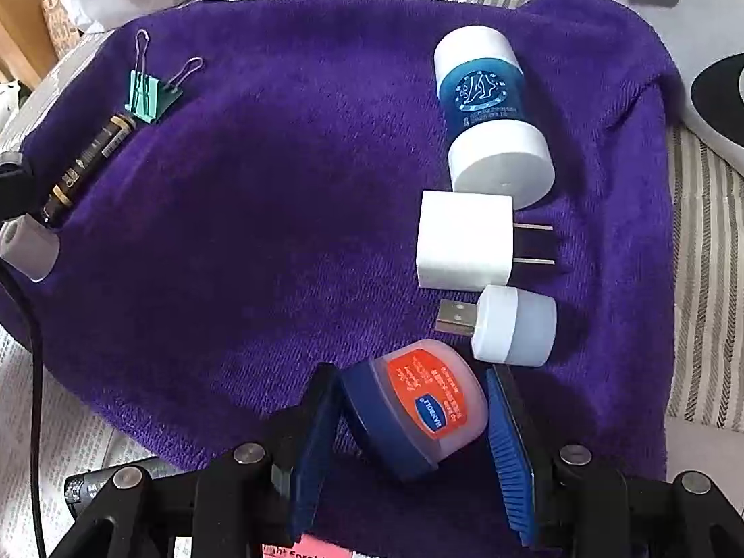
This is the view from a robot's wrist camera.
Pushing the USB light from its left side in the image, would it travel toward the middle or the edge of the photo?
The edge.

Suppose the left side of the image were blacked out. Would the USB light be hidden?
No.

